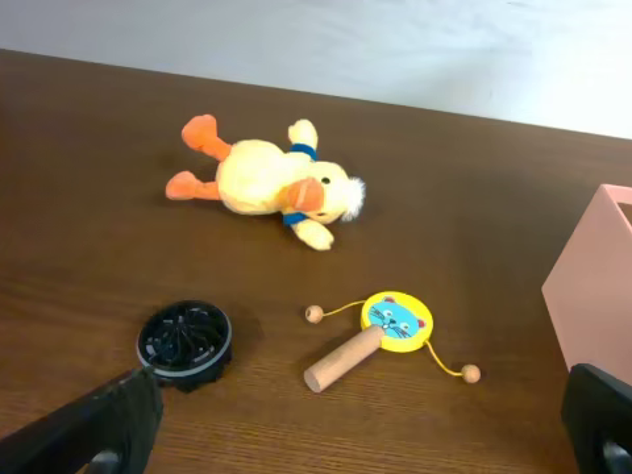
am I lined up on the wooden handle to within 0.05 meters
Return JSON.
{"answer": false}
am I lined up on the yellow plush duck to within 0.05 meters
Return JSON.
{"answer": false}
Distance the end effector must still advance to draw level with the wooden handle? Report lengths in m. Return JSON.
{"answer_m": 0.122}
